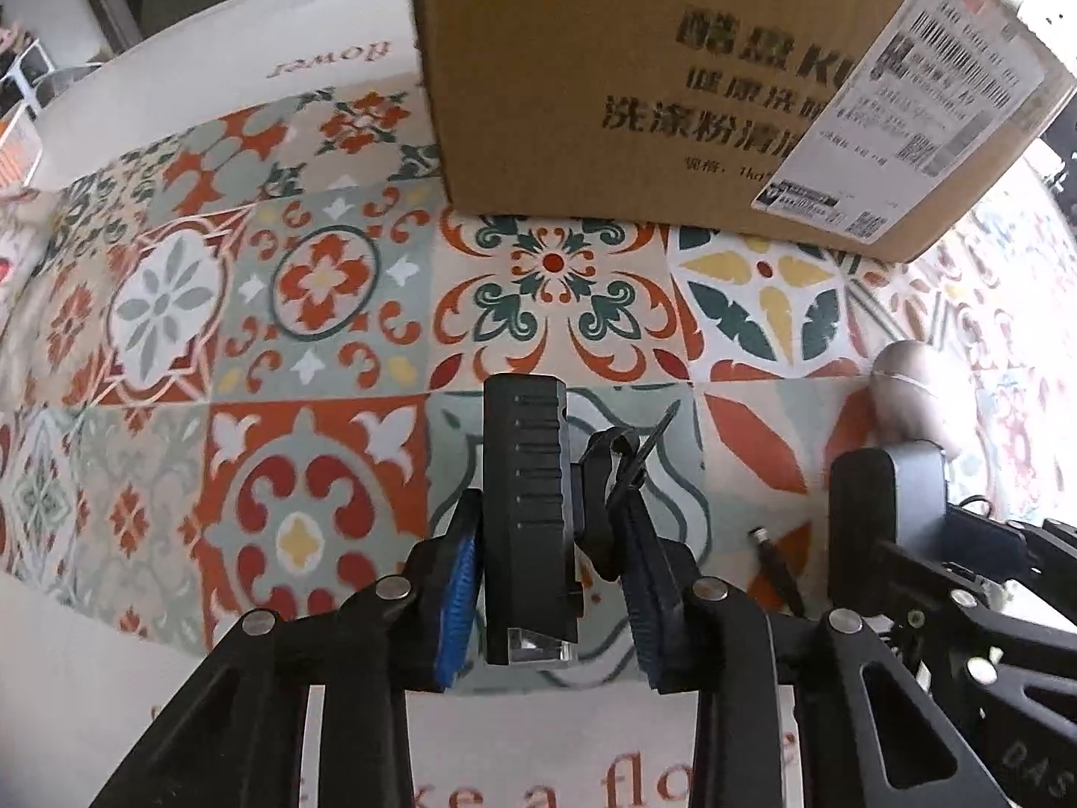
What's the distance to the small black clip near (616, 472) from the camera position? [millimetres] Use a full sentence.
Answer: The small black clip near (616, 472) has a depth from the camera of 129 millimetres.
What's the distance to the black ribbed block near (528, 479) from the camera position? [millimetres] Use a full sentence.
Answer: The black ribbed block near (528, 479) has a depth from the camera of 104 millimetres.
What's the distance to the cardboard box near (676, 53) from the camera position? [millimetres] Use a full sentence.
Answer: The cardboard box near (676, 53) has a depth from the camera of 97 millimetres.
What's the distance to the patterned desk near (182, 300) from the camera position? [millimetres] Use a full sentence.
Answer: The patterned desk near (182, 300) has a depth from the camera of 158 millimetres.
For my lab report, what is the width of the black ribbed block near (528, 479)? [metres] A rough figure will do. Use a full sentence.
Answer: The true width of the black ribbed block near (528, 479) is 0.02 metres.
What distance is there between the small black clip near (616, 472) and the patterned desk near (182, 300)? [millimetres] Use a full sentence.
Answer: The actual distance between the small black clip near (616, 472) and the patterned desk near (182, 300) is close to 200 millimetres.
